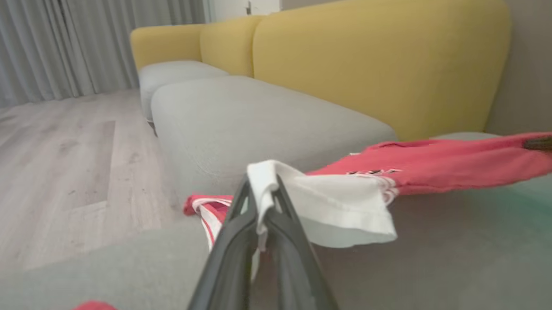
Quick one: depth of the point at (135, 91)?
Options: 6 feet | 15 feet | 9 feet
9 feet
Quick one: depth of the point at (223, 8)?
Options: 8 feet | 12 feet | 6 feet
8 feet
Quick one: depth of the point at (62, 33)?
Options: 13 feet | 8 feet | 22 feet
8 feet
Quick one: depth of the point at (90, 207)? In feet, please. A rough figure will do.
3 feet
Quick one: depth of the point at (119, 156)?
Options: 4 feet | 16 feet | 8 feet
4 feet
